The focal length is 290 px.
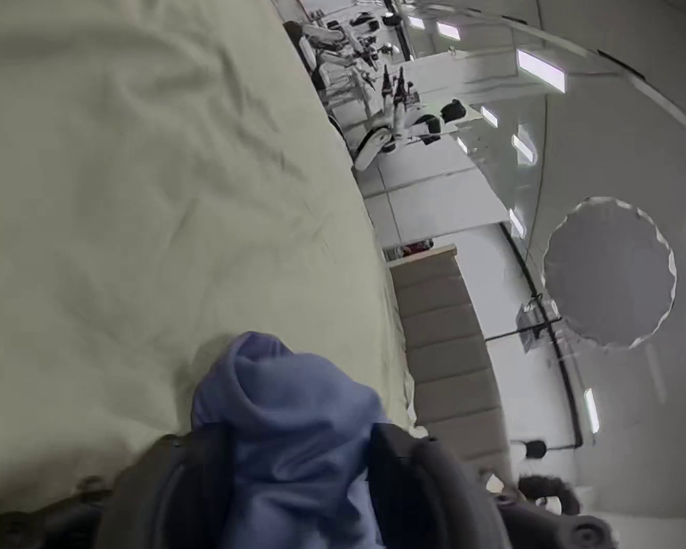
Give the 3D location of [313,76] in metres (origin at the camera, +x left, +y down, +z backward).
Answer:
(0.368, -3.185, -4.058)

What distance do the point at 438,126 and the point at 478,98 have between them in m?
4.52

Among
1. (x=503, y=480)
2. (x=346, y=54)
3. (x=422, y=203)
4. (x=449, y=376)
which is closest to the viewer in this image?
(x=503, y=480)

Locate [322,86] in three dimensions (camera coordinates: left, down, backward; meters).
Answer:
(0.240, -3.123, -4.288)

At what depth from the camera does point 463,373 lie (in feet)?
3.50

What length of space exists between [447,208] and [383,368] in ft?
9.93

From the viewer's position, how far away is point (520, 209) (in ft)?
28.32

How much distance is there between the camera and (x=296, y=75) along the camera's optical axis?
534mm

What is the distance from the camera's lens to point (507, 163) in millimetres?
7987

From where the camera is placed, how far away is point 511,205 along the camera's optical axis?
8.89m

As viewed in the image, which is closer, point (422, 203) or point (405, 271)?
point (405, 271)

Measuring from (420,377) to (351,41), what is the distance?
3.74 meters

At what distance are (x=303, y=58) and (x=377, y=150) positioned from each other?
1.66 m

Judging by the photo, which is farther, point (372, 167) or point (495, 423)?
point (372, 167)

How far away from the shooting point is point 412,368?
114.9 cm

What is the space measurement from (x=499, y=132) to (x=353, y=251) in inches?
366.89

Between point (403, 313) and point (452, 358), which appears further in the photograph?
point (403, 313)

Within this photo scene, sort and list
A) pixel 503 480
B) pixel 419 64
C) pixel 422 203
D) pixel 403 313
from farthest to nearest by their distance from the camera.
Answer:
1. pixel 419 64
2. pixel 422 203
3. pixel 403 313
4. pixel 503 480

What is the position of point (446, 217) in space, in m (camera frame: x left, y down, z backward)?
(-1.156, -0.642, -3.138)

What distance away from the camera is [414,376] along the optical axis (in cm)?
112.4

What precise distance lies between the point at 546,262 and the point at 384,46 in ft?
14.69

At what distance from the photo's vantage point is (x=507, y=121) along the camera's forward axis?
682.5 cm

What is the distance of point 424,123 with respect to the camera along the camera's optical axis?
7.711 feet
